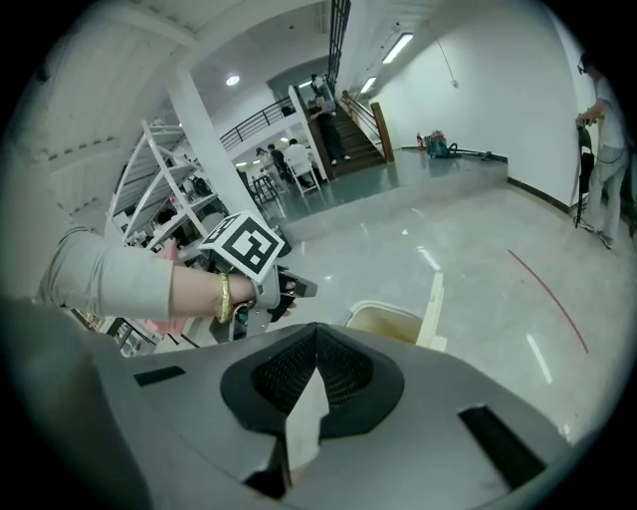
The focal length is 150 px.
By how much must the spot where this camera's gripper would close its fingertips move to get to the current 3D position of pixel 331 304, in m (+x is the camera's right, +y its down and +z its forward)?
(0.089, 0.296, 0.889)

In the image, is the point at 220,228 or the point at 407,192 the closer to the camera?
the point at 220,228

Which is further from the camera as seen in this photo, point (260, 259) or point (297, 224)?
point (297, 224)

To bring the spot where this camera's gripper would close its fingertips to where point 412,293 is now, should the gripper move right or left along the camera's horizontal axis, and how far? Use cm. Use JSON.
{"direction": "right", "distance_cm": 56.9}

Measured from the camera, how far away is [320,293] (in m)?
1.11

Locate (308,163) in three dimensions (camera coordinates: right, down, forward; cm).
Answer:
(-21.0, -158.1, 245.2)

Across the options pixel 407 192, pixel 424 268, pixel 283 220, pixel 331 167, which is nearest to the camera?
pixel 424 268

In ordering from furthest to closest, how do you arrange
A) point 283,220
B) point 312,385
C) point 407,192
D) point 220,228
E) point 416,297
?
1. point 283,220
2. point 407,192
3. point 416,297
4. point 312,385
5. point 220,228

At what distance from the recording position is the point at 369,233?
148.5 centimetres

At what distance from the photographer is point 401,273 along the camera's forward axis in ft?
3.17

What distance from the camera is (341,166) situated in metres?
3.02

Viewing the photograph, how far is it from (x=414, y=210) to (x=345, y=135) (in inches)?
132.35

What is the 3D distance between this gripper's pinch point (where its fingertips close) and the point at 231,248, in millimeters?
112

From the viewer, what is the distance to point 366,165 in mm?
2905

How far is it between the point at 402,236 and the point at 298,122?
6176 mm

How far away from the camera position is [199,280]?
0.14m

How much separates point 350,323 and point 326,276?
81.2 centimetres

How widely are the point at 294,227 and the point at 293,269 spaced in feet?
1.82

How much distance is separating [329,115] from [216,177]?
2620mm

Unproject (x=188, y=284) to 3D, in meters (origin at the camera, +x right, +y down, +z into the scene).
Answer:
(-0.140, 0.034, 0.130)

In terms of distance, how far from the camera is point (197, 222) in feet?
3.74

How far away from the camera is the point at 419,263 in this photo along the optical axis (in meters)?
0.97

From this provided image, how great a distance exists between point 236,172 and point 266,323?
6.073 feet

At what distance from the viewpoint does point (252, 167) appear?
6544mm

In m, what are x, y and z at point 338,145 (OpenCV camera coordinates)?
(0.417, -2.353, 2.908)

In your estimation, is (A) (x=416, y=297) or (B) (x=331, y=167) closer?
(A) (x=416, y=297)

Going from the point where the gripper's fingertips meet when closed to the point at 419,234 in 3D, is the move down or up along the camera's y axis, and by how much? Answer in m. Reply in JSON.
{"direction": "up", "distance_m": 0.216}
